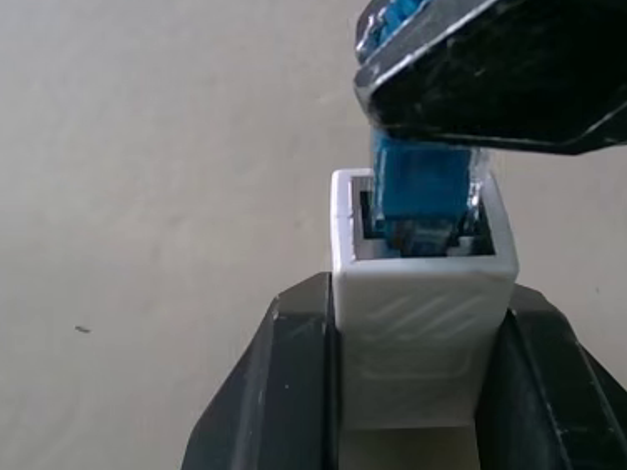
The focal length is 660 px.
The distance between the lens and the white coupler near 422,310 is 8 cm.
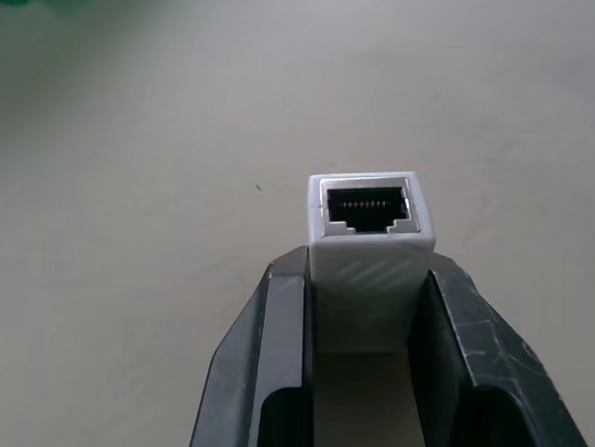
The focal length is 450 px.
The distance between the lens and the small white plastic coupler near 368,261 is 7 cm.
